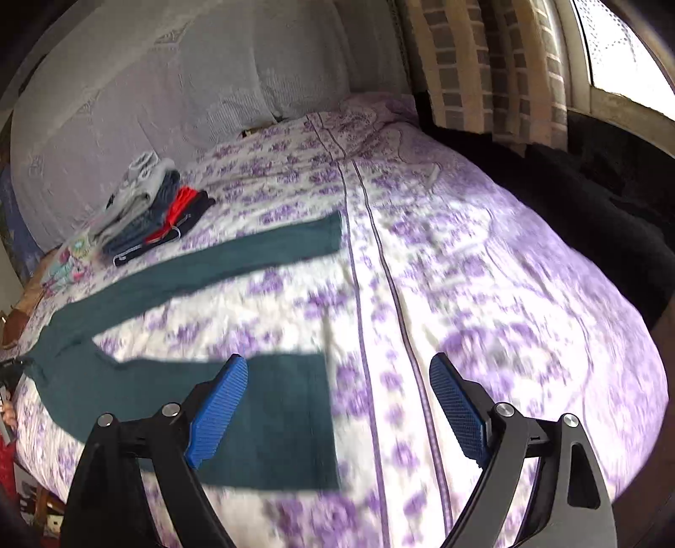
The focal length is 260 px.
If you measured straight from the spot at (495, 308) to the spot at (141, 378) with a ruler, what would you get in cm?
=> 32.4
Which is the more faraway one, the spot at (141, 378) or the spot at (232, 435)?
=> spot at (141, 378)
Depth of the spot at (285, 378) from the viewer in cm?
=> 17.6
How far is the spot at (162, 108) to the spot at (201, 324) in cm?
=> 85.8
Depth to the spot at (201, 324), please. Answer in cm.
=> 24.4
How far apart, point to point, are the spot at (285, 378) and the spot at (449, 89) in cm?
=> 50.9
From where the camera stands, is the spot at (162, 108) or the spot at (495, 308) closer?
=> spot at (495, 308)
